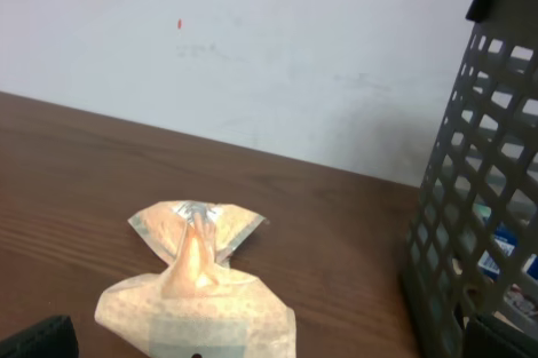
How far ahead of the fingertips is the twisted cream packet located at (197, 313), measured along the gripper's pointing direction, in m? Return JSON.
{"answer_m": 0.128}
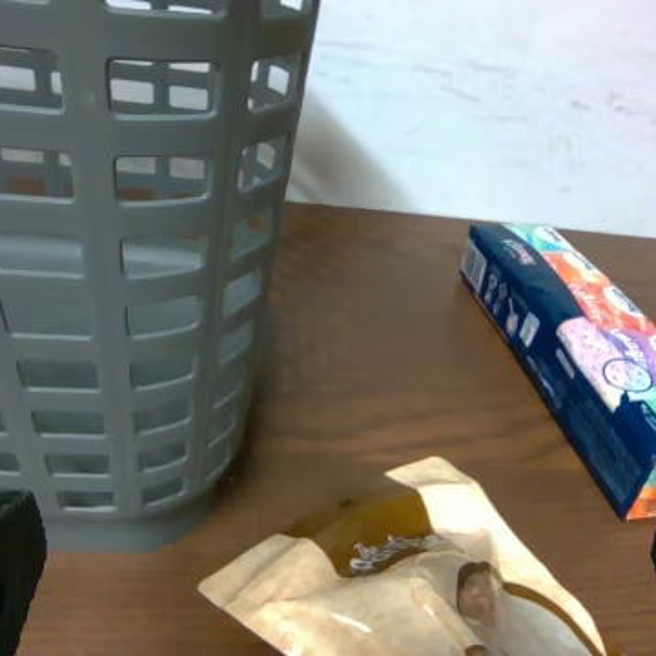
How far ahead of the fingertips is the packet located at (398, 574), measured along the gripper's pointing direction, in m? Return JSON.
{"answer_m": 0.093}
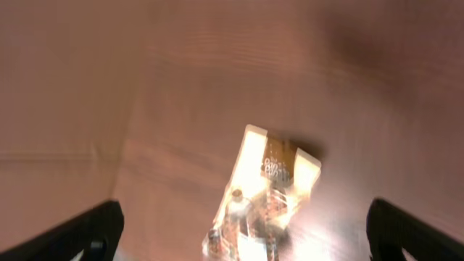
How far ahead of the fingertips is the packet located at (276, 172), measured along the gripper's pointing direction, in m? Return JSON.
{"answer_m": 0.241}
